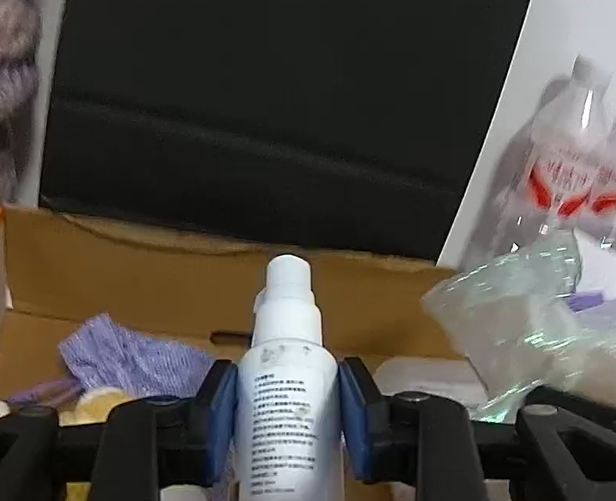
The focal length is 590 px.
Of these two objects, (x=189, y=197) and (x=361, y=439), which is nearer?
(x=361, y=439)

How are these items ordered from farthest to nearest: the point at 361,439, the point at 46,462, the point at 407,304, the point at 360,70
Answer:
the point at 407,304 > the point at 360,70 > the point at 361,439 > the point at 46,462

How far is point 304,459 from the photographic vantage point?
122 mm

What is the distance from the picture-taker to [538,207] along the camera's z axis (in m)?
0.431

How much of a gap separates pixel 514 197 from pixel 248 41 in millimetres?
256

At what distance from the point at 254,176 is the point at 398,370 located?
137 millimetres

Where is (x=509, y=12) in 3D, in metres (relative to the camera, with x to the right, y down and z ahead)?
(0.114, -0.133, 0.295)

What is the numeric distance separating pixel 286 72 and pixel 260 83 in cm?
1.6

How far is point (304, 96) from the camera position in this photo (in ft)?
1.038

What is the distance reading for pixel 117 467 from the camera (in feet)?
0.252

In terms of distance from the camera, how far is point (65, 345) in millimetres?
261

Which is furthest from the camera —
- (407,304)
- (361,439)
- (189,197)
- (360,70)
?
(407,304)

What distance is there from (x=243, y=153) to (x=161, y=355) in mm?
122

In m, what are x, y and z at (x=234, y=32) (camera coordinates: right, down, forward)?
(-0.039, -0.117, 0.299)

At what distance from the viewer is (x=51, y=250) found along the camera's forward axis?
12.13 inches

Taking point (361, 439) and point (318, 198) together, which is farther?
point (318, 198)

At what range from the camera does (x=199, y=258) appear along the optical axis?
328 mm

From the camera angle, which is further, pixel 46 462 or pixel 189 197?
pixel 189 197

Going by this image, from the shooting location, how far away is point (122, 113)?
31.5 cm

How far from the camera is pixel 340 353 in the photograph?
384 millimetres

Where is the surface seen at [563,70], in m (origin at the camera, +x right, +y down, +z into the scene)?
(0.213, -0.147, 0.437)

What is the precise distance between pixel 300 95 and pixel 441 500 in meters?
0.273

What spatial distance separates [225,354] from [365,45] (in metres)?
0.199
